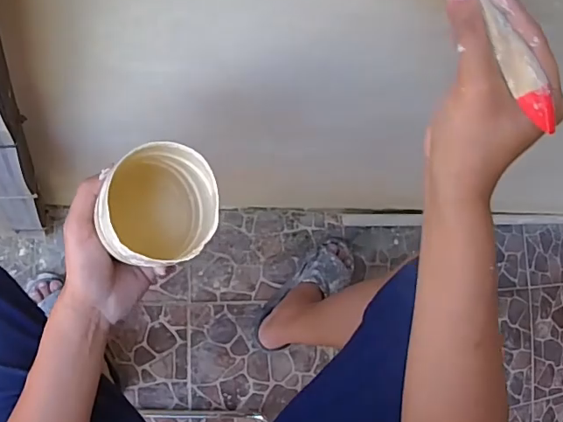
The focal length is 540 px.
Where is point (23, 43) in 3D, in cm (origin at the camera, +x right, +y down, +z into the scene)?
(-22.6, -15.5, 42.8)

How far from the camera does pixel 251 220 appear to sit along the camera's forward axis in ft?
3.580

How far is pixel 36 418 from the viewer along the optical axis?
0.383 m

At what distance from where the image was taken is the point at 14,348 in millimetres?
415

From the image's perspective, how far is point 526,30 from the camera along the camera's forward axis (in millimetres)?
290

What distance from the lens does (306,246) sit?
109.8 centimetres

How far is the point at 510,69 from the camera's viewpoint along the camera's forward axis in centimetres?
30.5

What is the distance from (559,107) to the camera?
0.304 metres

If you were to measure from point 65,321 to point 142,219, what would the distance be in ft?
0.365

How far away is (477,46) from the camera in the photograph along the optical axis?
11.95 inches

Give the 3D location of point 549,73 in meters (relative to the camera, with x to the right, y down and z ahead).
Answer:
(0.170, -0.082, 0.296)

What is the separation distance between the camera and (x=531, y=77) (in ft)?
0.959

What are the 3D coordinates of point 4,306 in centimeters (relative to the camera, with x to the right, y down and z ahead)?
(-24.7, 8.8, 43.4)
